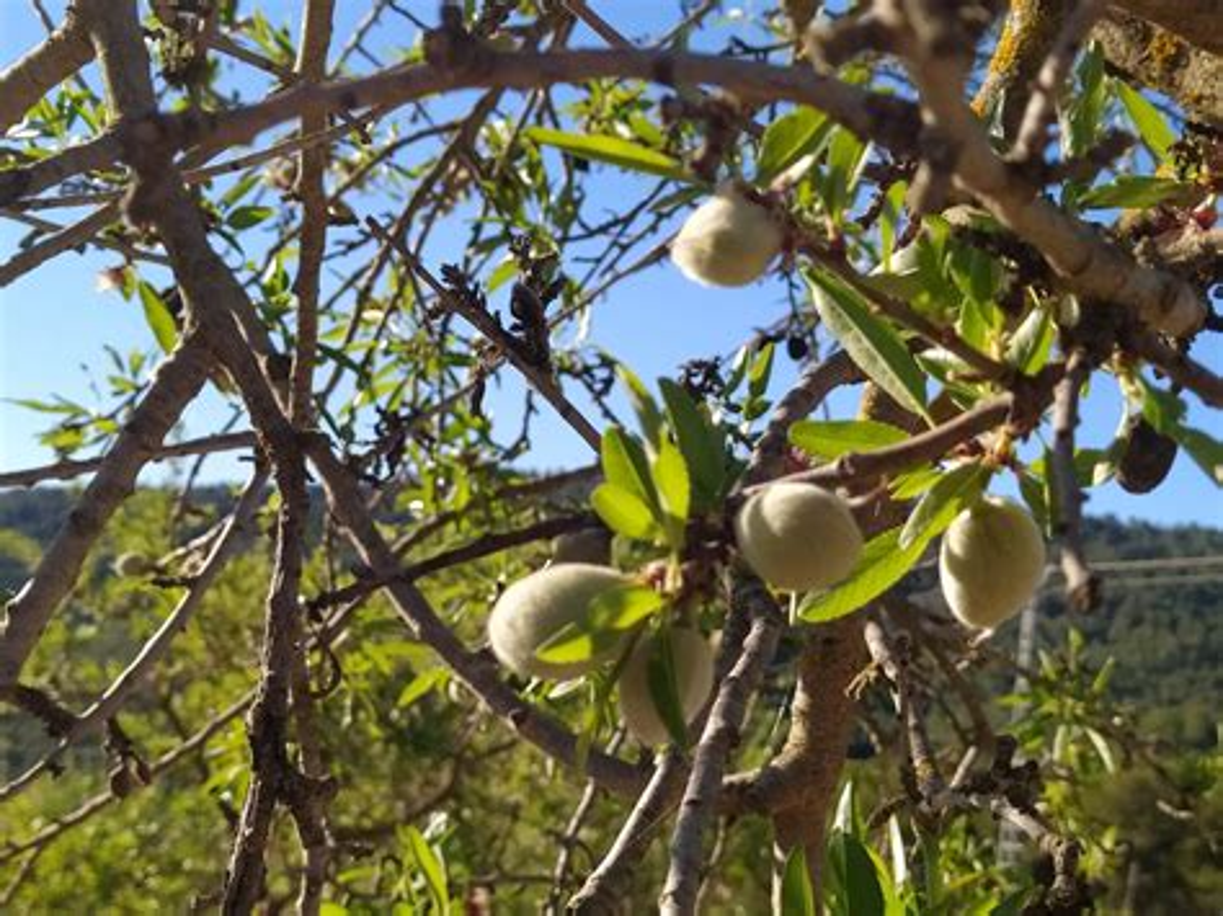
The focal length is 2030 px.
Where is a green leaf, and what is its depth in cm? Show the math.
Position in the image: (612, 153)
Edge pixels: (527, 130), (695, 179)
Apparent span = sqrt((695 - 527)^2 + (179 - 130)^2) = 175 px
Actual span ≈ 3.2 cm
Distance from the camera = focal length * actual span / apparent span = 2030 * 3.2 / 175 = 37.1 cm
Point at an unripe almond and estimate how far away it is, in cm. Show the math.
Position in the image: (548, 617)
Edge pixels: (499, 659), (610, 568)
Apparent span = sqrt((610 - 499)^2 + (659 - 568)^2) = 144 px
Actual span ≈ 2.7 cm
Distance from the camera = focal length * actual span / apparent span = 2030 * 2.7 / 144 = 38.1 cm
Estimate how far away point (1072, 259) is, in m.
0.346
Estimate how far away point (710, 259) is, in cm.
38.2
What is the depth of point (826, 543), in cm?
36.4
